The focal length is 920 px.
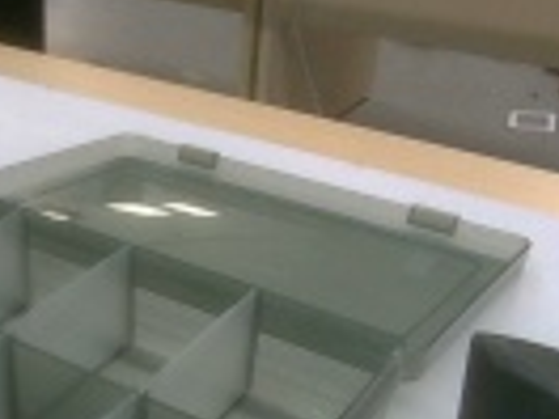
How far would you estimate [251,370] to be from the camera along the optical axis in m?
0.304

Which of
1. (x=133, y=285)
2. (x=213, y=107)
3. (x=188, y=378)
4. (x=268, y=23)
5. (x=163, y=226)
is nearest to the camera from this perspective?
(x=188, y=378)

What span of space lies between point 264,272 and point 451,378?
0.086 metres

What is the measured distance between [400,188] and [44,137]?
18.5 centimetres

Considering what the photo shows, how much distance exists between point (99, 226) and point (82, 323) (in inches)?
4.37

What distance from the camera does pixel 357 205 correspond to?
0.432 metres

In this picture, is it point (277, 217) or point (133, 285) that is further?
point (277, 217)

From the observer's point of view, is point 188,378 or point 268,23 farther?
point 268,23

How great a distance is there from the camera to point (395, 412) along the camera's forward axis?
0.312 meters

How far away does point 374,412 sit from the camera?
0.259 metres

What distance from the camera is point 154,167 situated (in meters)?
0.454

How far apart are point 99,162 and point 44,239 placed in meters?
0.131

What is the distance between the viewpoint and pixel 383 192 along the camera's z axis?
46.5cm

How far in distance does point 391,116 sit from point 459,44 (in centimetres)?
59.9

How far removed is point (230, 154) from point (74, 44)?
2.416 metres

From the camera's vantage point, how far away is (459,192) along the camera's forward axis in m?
0.471

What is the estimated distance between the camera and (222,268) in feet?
1.241

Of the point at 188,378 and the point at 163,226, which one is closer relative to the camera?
the point at 188,378

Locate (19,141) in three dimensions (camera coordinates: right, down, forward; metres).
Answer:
(-0.139, -0.038, 0.485)

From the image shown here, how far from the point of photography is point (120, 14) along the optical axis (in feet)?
8.812

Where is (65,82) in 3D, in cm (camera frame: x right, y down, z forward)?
(-14.4, -8.7, 62.0)

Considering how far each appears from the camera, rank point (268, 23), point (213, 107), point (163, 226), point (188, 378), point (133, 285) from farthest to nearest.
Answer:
point (268, 23), point (213, 107), point (163, 226), point (133, 285), point (188, 378)

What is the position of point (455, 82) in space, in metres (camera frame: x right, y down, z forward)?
(0.427, -0.316, 2.581)
